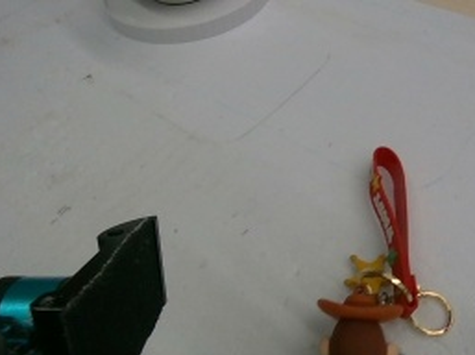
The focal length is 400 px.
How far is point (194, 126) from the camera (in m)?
0.303
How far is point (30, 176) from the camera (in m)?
0.287
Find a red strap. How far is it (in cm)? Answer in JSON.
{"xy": [394, 220], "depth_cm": 22.2}
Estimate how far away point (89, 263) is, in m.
0.077
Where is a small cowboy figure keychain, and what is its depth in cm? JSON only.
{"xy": [357, 352], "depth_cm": 18.0}
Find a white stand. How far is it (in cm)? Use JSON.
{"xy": [154, 23], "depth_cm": 35.9}
